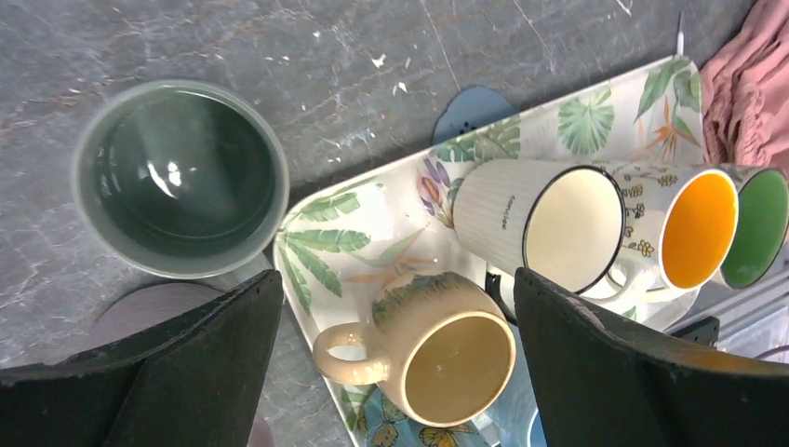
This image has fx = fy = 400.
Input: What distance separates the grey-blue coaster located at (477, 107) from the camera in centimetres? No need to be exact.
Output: 33 cm
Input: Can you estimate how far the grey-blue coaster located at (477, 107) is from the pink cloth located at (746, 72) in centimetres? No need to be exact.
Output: 31 cm
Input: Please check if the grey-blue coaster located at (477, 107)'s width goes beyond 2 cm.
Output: yes
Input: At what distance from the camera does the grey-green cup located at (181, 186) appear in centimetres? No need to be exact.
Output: 25 cm
